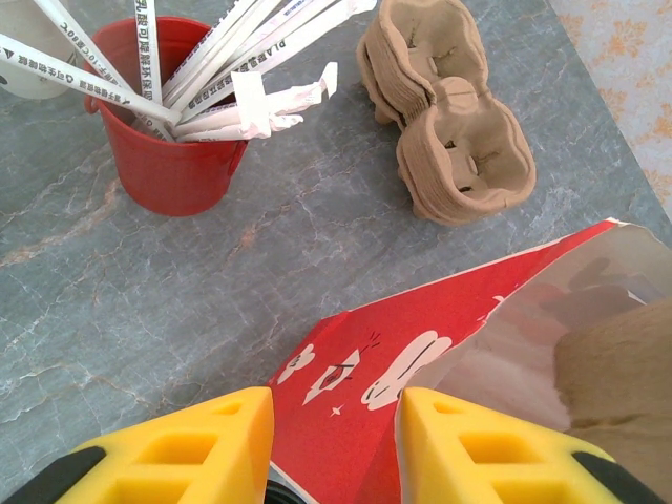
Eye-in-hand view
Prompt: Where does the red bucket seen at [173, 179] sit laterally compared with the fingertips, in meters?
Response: It comes to 0.110 meters left.

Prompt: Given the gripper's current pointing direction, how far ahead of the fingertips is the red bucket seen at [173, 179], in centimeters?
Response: 20.1 centimeters or so.

